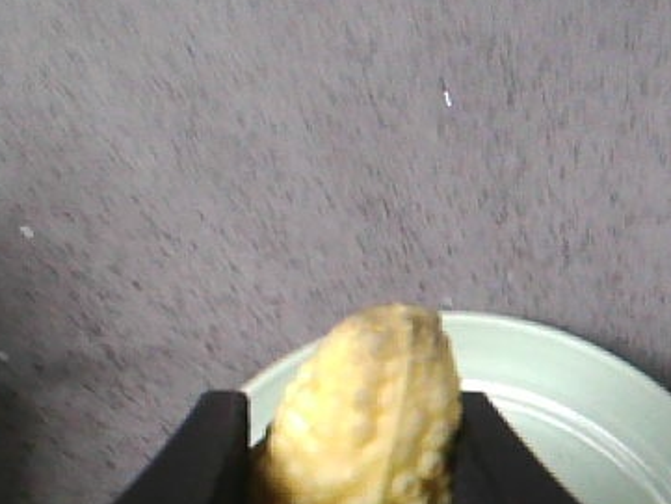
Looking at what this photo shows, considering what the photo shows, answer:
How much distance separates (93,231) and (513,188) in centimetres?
17.3

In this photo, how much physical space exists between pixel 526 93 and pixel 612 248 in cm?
7.6

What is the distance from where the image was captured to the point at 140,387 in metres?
0.346

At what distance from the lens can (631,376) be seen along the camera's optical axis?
27.5cm

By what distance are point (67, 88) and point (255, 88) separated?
0.093 m

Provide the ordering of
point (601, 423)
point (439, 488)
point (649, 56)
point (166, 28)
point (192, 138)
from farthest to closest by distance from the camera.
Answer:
1. point (166, 28)
2. point (192, 138)
3. point (649, 56)
4. point (601, 423)
5. point (439, 488)

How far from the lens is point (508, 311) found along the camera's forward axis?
319mm

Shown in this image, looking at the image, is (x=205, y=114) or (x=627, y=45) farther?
(x=205, y=114)

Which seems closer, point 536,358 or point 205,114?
point 536,358

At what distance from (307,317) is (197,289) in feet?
0.160

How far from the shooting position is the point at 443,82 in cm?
37.6

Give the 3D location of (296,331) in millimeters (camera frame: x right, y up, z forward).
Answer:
(-14, -29, 336)

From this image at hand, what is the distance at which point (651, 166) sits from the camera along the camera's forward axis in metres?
0.336

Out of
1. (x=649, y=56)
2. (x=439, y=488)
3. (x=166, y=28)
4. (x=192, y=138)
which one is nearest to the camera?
(x=439, y=488)

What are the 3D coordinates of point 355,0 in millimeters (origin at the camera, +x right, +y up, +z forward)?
(9, 112, 409)

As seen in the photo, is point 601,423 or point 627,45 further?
point 627,45

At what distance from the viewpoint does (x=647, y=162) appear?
0.336 m

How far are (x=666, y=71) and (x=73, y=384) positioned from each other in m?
0.256

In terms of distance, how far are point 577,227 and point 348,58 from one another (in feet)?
0.418

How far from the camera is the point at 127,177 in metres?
0.394

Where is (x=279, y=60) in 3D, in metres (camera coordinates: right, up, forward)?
(-0.024, 0.084, 0.404)

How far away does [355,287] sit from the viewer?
338mm

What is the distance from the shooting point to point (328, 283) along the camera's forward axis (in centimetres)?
34.2
